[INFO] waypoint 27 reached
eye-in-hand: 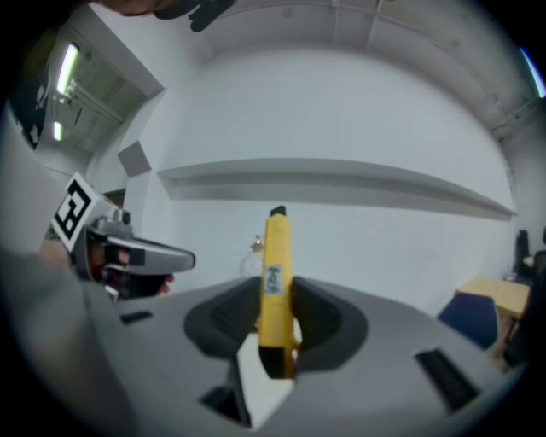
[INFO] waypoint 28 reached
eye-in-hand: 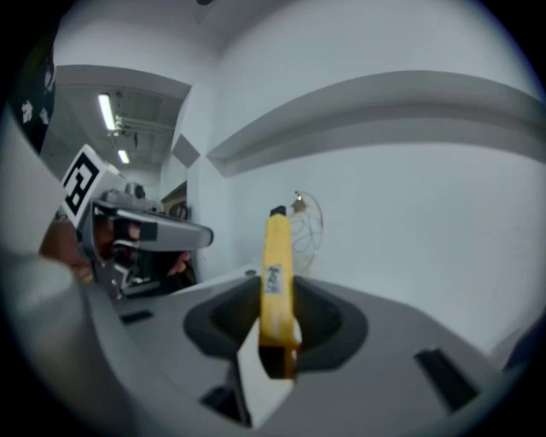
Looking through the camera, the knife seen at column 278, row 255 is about 119 mm away.
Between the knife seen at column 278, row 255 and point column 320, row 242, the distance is 428 mm.
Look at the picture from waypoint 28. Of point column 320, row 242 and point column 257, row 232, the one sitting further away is point column 257, row 232.
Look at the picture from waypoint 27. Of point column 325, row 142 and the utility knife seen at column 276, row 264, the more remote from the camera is point column 325, row 142.
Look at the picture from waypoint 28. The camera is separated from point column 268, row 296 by 101 mm.
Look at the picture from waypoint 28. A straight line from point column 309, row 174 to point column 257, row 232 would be 429 mm long.
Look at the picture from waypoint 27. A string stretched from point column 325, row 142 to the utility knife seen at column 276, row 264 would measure 540 mm.
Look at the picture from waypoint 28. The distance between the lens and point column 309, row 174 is 505 mm.
